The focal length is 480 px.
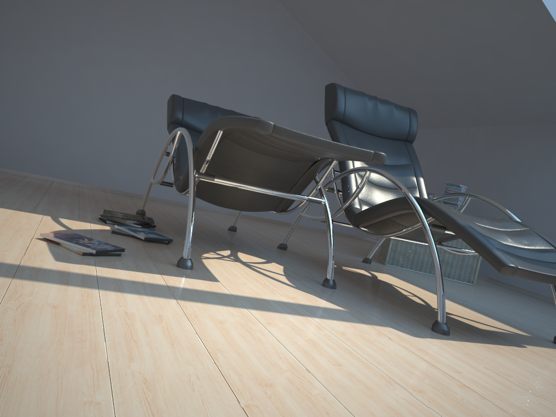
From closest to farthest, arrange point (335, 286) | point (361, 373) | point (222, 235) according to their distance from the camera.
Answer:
1. point (361, 373)
2. point (335, 286)
3. point (222, 235)

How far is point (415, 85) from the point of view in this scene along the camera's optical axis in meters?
5.14

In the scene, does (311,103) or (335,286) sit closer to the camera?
(335,286)

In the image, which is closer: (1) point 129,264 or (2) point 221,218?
(1) point 129,264

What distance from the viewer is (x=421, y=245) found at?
398 cm

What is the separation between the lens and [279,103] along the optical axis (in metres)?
5.71

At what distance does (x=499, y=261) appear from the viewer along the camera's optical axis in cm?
190

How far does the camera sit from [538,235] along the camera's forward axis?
241 cm

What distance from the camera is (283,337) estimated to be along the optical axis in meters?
1.48

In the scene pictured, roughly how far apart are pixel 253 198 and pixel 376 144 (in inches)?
42.7

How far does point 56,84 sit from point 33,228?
9.84 ft

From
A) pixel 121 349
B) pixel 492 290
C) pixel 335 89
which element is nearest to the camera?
pixel 121 349

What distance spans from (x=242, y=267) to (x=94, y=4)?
3719 mm

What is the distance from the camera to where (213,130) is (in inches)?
91.4

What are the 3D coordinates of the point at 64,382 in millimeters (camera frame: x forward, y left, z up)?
(911, 403, -329)

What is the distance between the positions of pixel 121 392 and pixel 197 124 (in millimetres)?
2792

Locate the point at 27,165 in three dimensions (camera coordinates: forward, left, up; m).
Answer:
(4.79, 2.49, 0.43)

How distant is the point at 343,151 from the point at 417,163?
1584mm

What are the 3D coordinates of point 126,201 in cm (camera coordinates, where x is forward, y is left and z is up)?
(455, 143, 6)

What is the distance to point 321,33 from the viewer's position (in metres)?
5.53

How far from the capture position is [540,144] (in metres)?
4.30

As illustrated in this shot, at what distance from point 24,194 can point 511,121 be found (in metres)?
4.25
